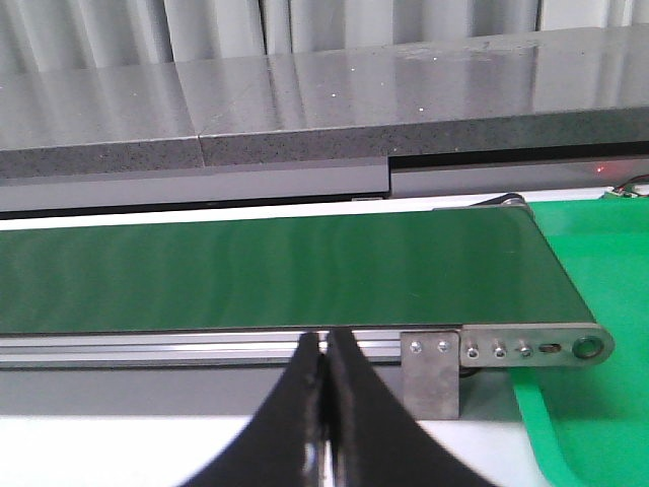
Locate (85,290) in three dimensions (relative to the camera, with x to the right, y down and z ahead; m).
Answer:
(-0.168, 0.042, 0.359)

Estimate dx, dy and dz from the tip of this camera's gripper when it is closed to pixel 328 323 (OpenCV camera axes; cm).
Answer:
(0.1, 2.3, 18.6)

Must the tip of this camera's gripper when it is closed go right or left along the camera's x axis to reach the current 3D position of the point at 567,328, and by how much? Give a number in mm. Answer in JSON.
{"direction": "right", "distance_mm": 132}

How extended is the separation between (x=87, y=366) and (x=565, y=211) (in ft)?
1.425

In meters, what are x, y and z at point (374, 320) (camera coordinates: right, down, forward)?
(0.032, 0.053, 0.299)

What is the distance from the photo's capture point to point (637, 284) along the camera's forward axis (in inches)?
16.35

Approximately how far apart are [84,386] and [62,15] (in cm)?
112.0

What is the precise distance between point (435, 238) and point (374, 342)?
0.375ft

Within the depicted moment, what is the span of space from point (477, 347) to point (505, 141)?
338 millimetres

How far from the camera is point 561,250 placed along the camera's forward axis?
471 mm

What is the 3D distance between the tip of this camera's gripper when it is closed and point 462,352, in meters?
0.193

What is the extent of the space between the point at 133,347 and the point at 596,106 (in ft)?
1.704

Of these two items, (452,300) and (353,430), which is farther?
(452,300)

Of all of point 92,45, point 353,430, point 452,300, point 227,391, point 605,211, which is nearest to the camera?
point 353,430

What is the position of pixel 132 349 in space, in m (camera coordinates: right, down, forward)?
(-0.118, 0.074, 0.315)

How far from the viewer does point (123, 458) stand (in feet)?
1.036

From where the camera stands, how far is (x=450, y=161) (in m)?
0.600

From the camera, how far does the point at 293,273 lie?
353mm

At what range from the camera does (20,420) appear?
13.84 inches

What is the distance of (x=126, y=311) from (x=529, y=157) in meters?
0.473

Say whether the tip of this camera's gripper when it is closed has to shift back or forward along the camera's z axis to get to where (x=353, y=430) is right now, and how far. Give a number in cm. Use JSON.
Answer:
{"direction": "back", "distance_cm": 4.2}

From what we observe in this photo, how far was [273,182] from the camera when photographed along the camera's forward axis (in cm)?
61.8

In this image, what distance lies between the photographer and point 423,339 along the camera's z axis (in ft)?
0.953

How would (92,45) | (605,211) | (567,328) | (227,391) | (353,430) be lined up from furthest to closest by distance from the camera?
(92,45) > (605,211) > (227,391) > (567,328) > (353,430)

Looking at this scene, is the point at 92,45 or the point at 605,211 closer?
the point at 605,211

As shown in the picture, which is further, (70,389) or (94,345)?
(70,389)

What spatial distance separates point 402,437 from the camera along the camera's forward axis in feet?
0.235
